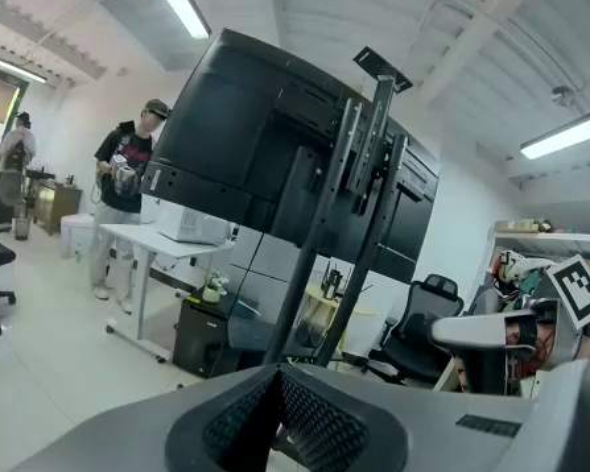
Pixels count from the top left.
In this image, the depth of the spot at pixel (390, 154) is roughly 26.4 inches.
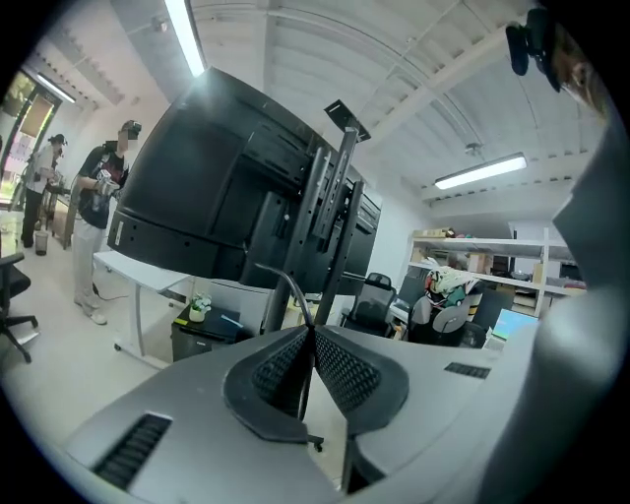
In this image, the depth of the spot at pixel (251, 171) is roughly 16.7 inches.
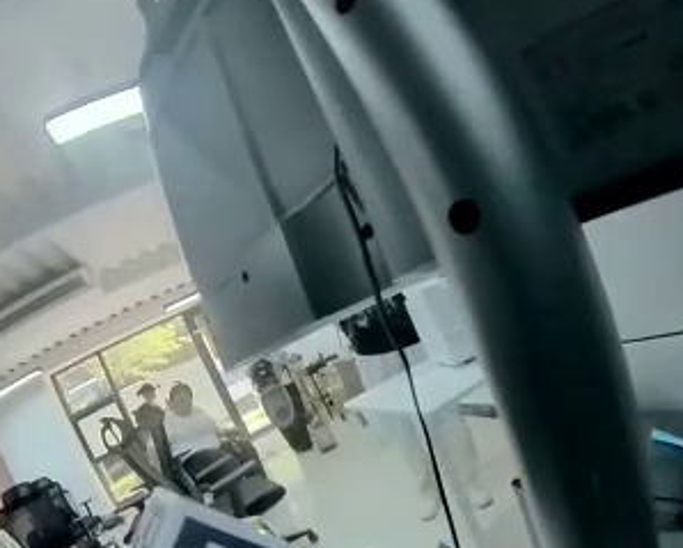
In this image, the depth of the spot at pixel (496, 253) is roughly 3.9 inches.
